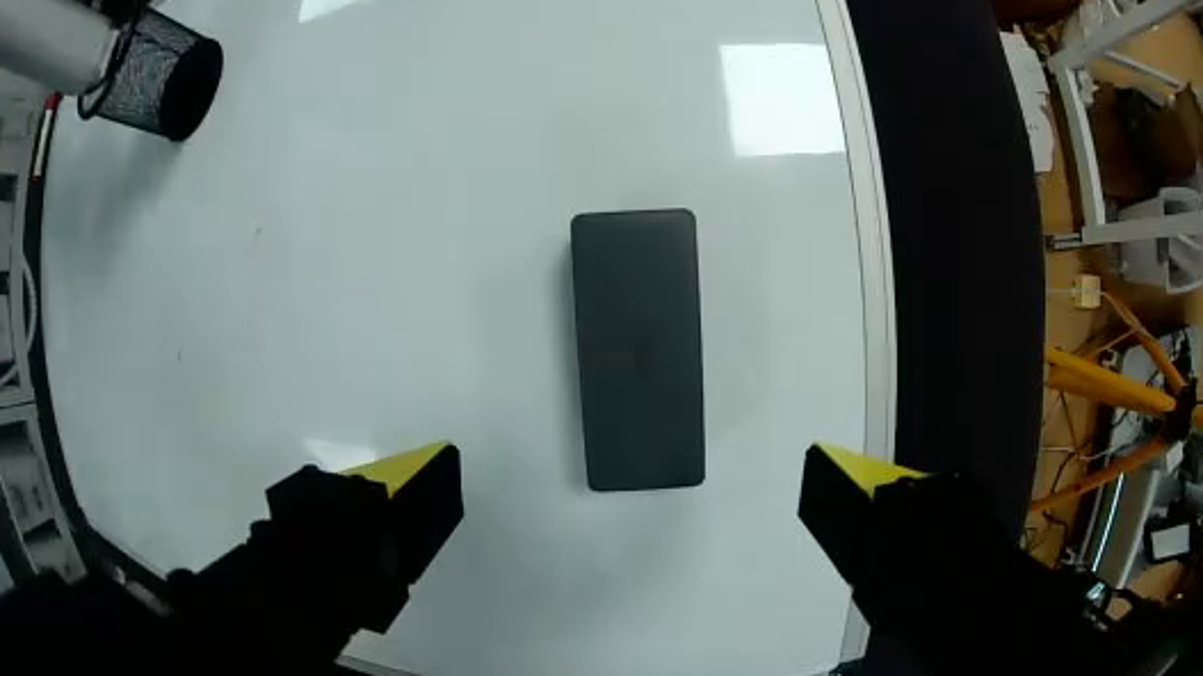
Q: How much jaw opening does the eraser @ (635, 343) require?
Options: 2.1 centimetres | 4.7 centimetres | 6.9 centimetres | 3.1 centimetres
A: 4.7 centimetres
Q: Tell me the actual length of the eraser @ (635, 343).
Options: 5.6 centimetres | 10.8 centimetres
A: 10.8 centimetres
